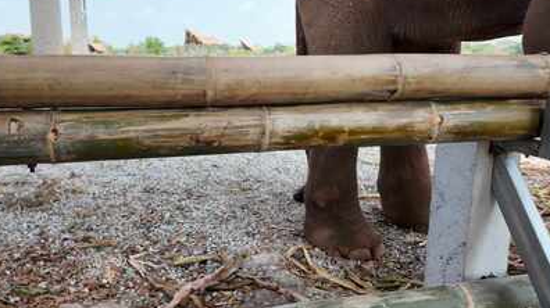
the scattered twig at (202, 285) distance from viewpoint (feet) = 5.9
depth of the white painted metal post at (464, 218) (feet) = 5.0
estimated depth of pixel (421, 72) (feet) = 4.0
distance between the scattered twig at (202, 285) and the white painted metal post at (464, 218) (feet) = 2.7
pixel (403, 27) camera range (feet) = 6.4
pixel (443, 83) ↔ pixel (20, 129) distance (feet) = 3.0
